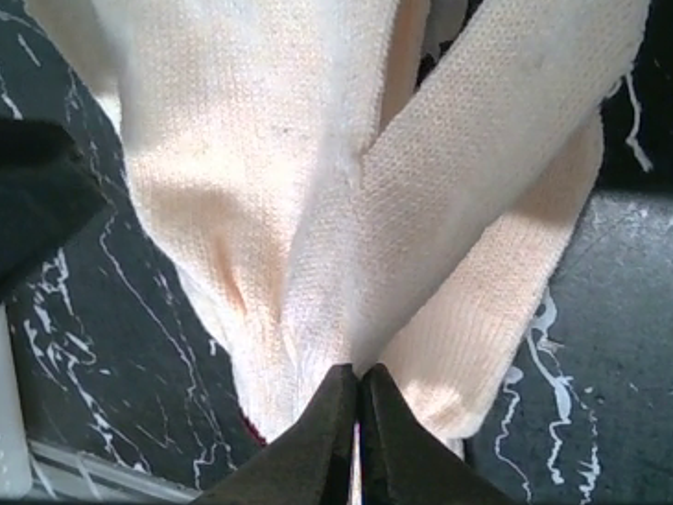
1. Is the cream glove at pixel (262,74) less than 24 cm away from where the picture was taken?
Yes
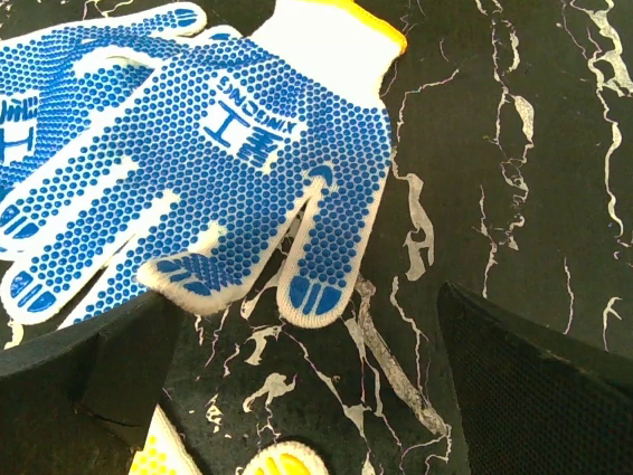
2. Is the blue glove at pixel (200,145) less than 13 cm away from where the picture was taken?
No
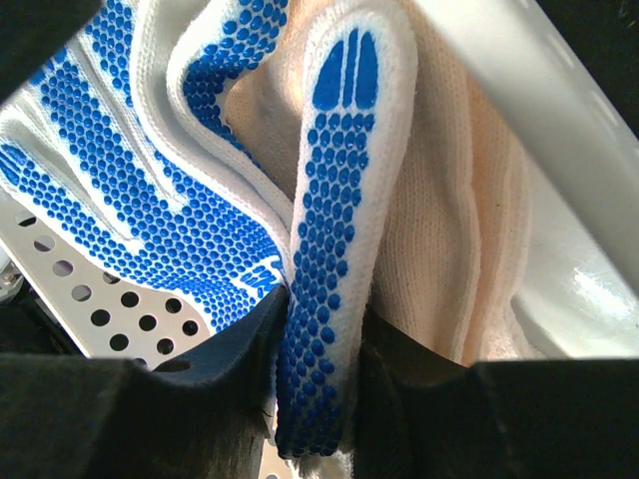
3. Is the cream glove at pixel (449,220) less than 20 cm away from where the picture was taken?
Yes
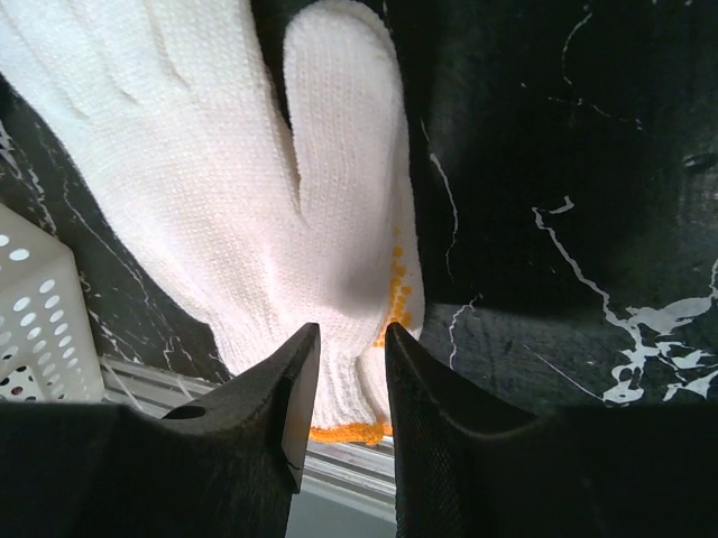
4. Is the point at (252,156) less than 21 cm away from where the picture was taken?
Yes
